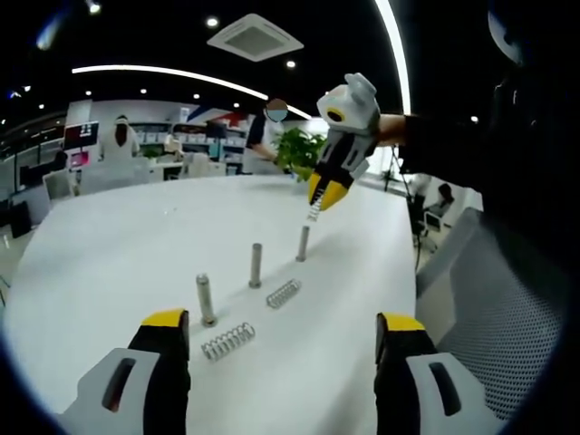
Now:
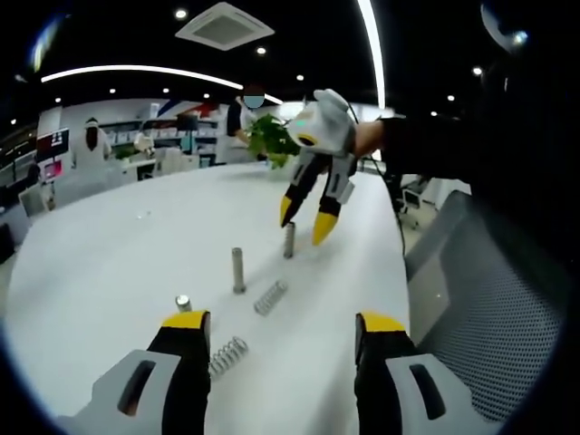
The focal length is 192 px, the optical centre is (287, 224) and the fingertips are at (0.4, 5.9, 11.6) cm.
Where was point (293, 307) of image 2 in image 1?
[304, 305]
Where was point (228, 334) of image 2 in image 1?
[239, 320]
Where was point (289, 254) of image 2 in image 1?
[302, 257]
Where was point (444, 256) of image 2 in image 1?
[454, 271]
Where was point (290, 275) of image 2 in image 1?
[303, 277]
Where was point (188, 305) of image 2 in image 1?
[207, 285]
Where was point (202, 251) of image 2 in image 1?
[223, 248]
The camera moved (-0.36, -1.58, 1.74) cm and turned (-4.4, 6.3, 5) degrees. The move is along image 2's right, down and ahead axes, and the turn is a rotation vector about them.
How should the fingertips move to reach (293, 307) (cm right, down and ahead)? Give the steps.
Same point in image 1: (304, 305)
Lens distortion: small
Without the rotation = (304, 305) rotated by (4.4, -6.3, -5) degrees = (289, 287)
Parallax in y = 287 - 307 = -20 px
Pixels from centre = 287 - 224 = 63 px
Depth = (focal length * move down - pixels from centre * move ahead) / parallax = (192 * (-1.58) - 63 * 1.74) / (-20) = (-303.36 - 109.62) / (-20) = -412.98 / (-20) = 20.6 cm
Right of the camera ~ 0.7 cm
Down from the camera ~ 9.5 cm
From the fingertips = (right, down, depth) - fingertips = (0.7, 9.5, 20.6) - (0.4, 5.9, 11.6) = (0.3, 3.6, 9.0) cm
Between the fingers? no
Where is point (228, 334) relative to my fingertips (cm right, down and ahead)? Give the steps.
Same point in image 1: (239, 320)
Lens distortion: too large to triangulate
Estimated depth ~ 15.8 cm
Right of the camera ~ -5.7 cm
Down from the camera ~ 10.7 cm
From the fingertips = (right, down, depth) - fingertips = (-5.7, 10.7, 15.8) - (0.4, 5.9, 11.6) = (-6.1, 4.8, 4.2) cm
Between the fingers? no
